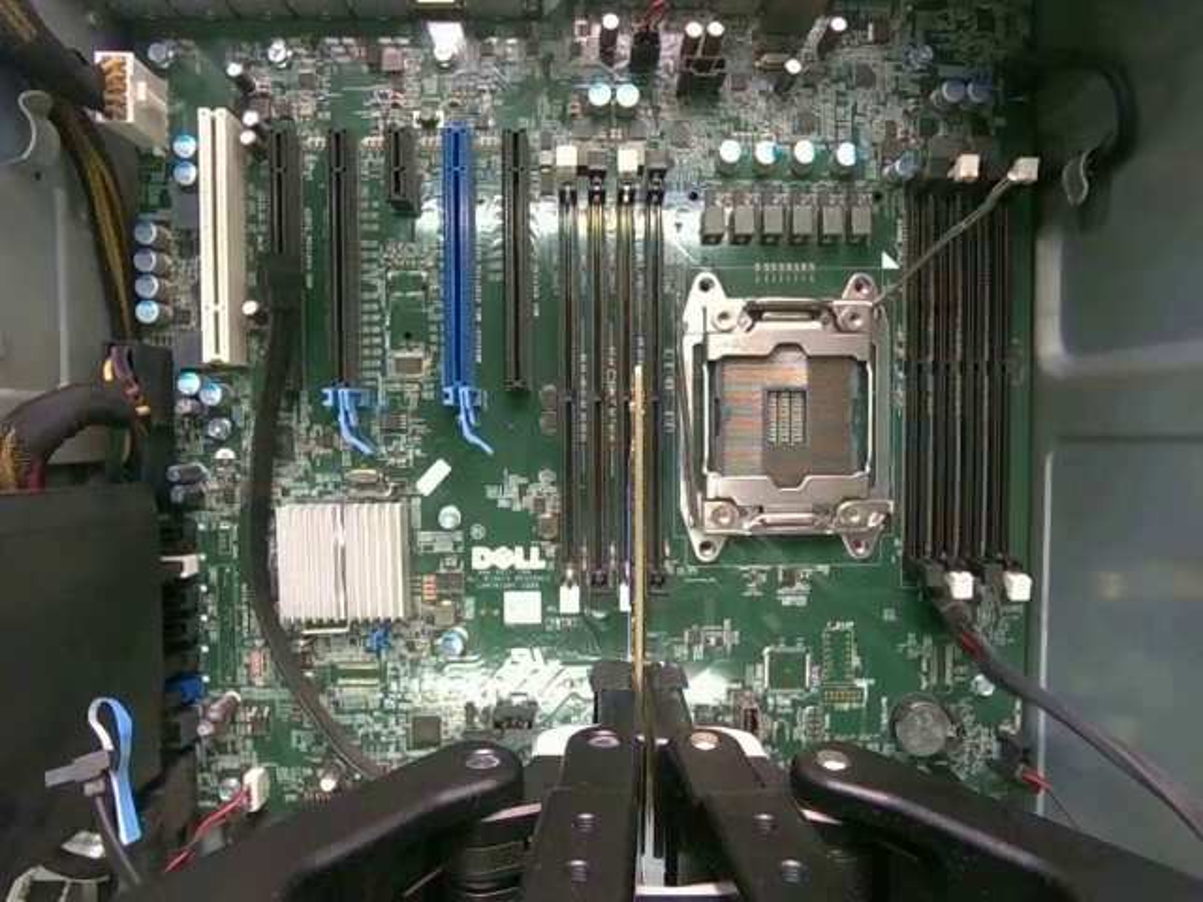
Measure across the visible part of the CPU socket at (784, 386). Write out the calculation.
Real size ≈ 8.5 cm
Edge pixels: (783, 298), (786, 535)
Size in the image = √((786 - 783)² + (535 - 298)²) = 237 px
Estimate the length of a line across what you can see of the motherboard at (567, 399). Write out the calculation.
Real size ≈ 30.5 cm
Edge pixels: (177, 407), (1028, 391)
Size in the image = √((1028 - 177)² + (407 - 391)²) = 851 px
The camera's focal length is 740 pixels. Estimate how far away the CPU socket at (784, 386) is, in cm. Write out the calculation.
Distance = focal length · real size / size in the image = 740 · 8.5 / 237 = 26.5 cm
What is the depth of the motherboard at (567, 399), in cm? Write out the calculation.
Distance = focal length · real size / size in the image = 740 · 30.5 / 851 = 26.5 cm
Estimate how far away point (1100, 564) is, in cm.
23.9
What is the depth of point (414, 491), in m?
0.268
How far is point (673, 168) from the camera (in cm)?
26.5
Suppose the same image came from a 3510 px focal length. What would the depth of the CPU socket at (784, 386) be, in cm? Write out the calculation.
Distance = focal length · real size / size in the image = 3510 · 8.5 / 237 = 125.9 cm
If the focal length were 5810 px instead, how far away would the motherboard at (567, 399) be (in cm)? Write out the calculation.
Distance = focal length · real size / size in the image = 5810 · 30.5 / 851 = 208.2 cm
